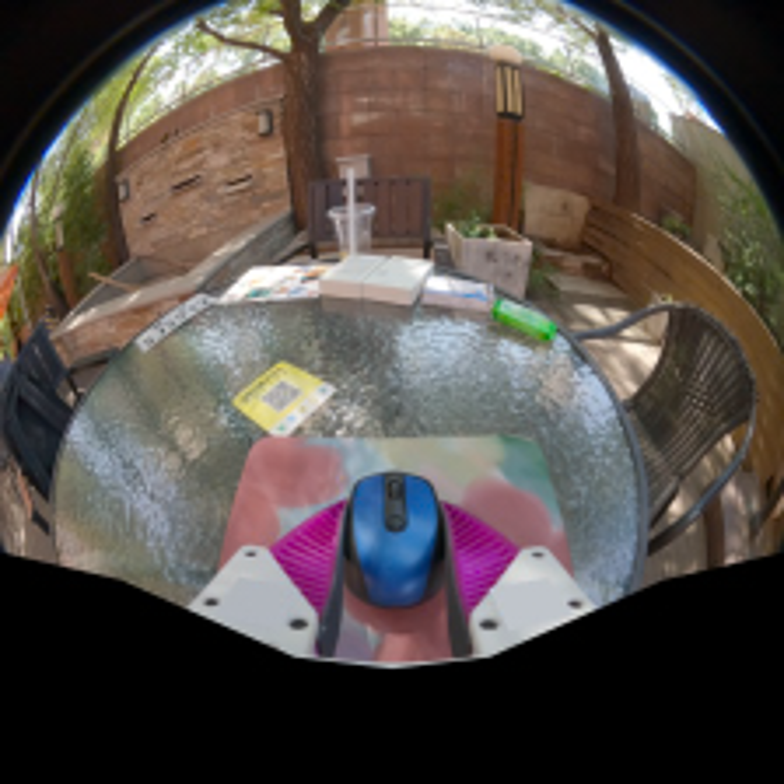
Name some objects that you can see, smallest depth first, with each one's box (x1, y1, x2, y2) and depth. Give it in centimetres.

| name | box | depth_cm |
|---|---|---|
| floral mouse pad | [220, 438, 574, 662] | 22.7 |
| yellow card | [234, 364, 336, 438] | 29.7 |
| green plastic object | [494, 298, 556, 343] | 38.3 |
| clear plastic cup | [329, 203, 374, 259] | 47.8 |
| brown wooden chair | [308, 178, 434, 259] | 99.8 |
| white planter box | [448, 224, 532, 298] | 148.3 |

